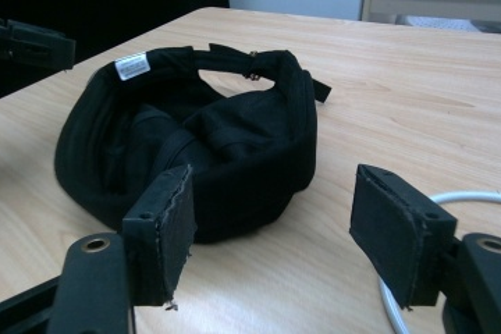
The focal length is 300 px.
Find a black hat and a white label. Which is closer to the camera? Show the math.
Black hat: pixel (153, 123), depth ≈ 22.4 cm
White label: pixel (132, 66), depth ≈ 27.3 cm
Depths: 22.4 < 27.3
Closer to the camera: black hat
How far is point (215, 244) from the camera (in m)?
0.189
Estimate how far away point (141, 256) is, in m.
0.069
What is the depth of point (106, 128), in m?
0.247
